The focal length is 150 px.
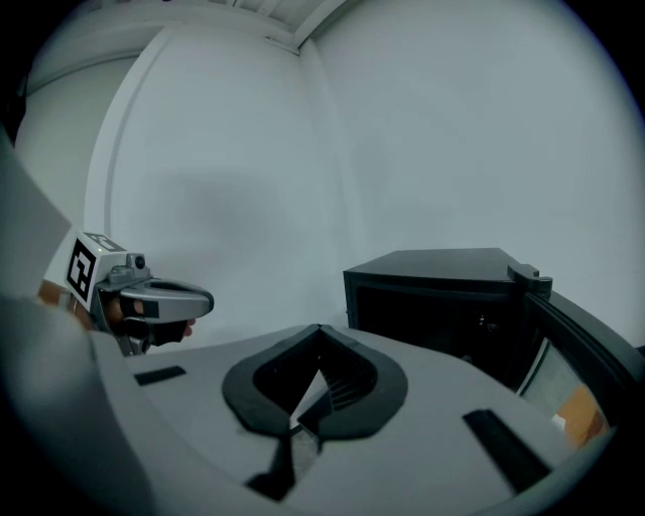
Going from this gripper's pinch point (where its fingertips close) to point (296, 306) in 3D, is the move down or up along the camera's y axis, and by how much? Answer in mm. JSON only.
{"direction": "down", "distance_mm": 198}

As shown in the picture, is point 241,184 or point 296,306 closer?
point 241,184

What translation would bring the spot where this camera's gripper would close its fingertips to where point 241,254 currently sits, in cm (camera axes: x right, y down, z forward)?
(-29.8, -4.8, 43.2)

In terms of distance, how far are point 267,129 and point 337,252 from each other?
708mm

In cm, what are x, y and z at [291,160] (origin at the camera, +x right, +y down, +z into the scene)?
(-14.6, -45.6, 67.3)

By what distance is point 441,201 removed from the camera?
0.439 meters

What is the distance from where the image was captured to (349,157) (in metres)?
0.685

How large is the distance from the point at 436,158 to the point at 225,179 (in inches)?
30.99

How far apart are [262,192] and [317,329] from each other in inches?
24.69

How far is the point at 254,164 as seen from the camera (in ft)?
1.842

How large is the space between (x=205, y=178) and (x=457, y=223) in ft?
2.980

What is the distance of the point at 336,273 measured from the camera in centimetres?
80.6

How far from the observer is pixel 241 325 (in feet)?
1.722

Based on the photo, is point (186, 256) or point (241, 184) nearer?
point (186, 256)

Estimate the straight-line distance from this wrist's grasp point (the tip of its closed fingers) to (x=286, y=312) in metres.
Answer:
0.604

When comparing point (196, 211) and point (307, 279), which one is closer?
point (196, 211)

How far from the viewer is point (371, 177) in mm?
625

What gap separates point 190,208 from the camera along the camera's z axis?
0.420 metres

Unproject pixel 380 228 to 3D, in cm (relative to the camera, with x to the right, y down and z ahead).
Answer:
(26.1, -11.1, 64.3)

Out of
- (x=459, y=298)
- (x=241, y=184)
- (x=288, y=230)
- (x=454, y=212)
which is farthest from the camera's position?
(x=288, y=230)

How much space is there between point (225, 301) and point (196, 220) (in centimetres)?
31.1

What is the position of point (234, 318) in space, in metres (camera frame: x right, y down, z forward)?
(-0.335, 0.253, 0.510)

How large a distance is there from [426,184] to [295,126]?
723mm

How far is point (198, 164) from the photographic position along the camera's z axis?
42.1cm

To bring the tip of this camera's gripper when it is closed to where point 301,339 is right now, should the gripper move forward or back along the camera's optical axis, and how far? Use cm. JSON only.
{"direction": "back", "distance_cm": 2.0}

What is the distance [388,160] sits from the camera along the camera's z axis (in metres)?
0.549

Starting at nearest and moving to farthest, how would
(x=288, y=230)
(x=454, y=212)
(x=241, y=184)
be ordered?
(x=454, y=212)
(x=241, y=184)
(x=288, y=230)
